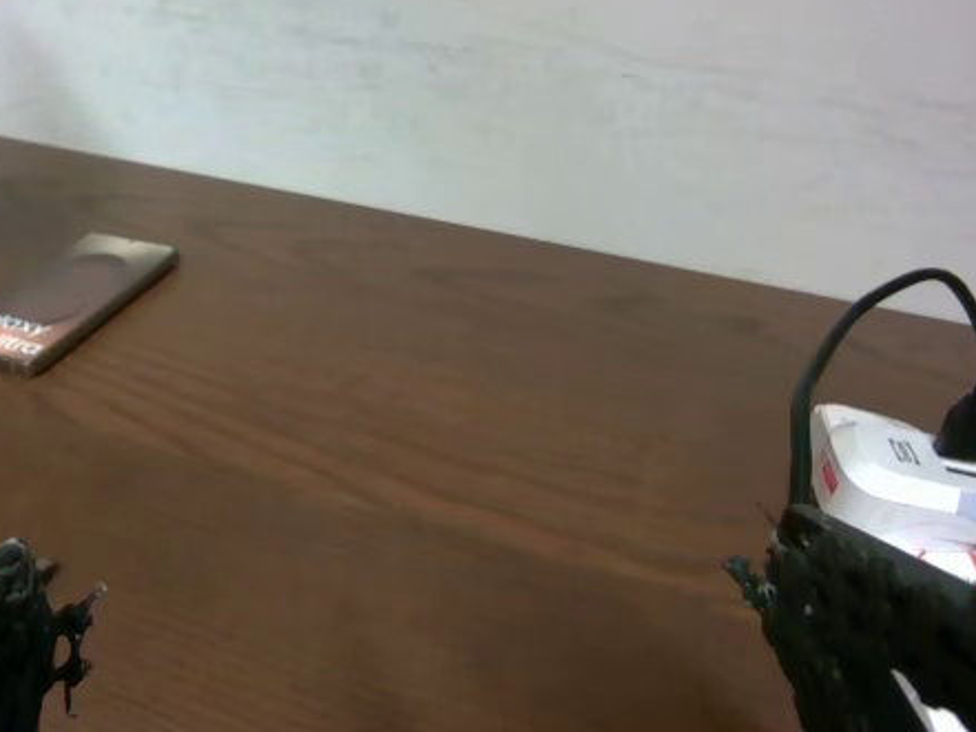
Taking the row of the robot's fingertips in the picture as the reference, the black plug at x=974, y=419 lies above it.
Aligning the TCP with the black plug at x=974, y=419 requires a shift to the right.
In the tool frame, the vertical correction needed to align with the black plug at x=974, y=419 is 83 mm down.
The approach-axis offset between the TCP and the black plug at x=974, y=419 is 180 mm.
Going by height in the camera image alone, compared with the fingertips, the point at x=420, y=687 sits lower.
